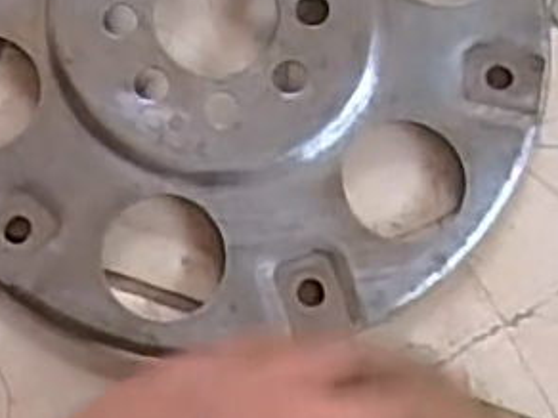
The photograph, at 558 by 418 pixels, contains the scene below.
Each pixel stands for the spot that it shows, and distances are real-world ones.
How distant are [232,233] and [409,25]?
111mm

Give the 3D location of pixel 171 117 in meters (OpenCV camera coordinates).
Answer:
(-0.043, -0.036, 0.425)

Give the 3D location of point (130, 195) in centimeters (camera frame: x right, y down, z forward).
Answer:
(-5.8, -0.5, 42.3)

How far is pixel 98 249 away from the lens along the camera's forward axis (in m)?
0.417

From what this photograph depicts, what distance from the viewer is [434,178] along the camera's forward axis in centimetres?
44.1

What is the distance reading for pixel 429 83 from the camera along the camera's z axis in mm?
436

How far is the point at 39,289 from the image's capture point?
0.416 m

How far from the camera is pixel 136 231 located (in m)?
0.426

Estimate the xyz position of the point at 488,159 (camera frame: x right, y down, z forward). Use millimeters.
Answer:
(81, -20, 434)

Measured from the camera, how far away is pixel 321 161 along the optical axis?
430 millimetres

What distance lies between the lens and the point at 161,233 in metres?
0.428

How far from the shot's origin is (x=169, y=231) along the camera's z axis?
0.428m

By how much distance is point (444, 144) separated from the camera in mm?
438

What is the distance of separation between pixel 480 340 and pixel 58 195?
173 millimetres

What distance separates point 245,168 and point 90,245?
6.7cm
